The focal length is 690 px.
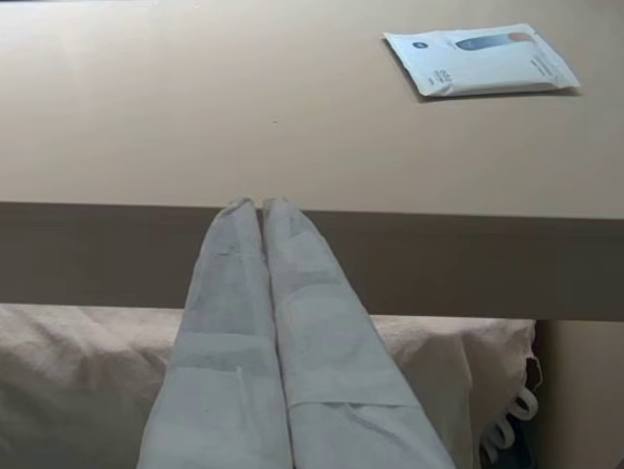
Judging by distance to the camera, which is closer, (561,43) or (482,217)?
(482,217)

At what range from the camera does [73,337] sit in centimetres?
71.2

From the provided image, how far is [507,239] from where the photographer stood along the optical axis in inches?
17.46

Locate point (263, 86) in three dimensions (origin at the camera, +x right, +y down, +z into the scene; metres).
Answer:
(-0.038, -0.109, 0.517)

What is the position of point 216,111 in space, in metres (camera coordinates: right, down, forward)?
(-0.069, -0.087, 0.487)

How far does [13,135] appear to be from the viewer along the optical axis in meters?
0.44

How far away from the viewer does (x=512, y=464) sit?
0.83 meters

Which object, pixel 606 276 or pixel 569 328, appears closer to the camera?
pixel 606 276

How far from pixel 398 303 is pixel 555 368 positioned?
387 mm

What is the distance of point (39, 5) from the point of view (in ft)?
1.94

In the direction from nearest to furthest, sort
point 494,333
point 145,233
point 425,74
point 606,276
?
point 145,233
point 606,276
point 425,74
point 494,333

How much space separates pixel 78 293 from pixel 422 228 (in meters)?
0.23

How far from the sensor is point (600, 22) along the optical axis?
0.64 metres

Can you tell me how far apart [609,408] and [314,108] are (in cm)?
42.4

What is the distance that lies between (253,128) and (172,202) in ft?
0.31

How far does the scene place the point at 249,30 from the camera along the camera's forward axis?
585 millimetres

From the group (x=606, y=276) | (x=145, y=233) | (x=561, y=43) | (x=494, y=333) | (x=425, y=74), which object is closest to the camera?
(x=145, y=233)

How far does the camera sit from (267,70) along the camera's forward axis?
53.6 cm

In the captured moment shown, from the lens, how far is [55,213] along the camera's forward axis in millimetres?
403

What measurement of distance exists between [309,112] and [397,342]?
0.31 meters

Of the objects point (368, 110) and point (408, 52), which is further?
point (408, 52)

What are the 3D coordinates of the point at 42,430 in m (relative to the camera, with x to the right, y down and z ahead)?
(-0.306, 0.223, 0.735)

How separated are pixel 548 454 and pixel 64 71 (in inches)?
25.58
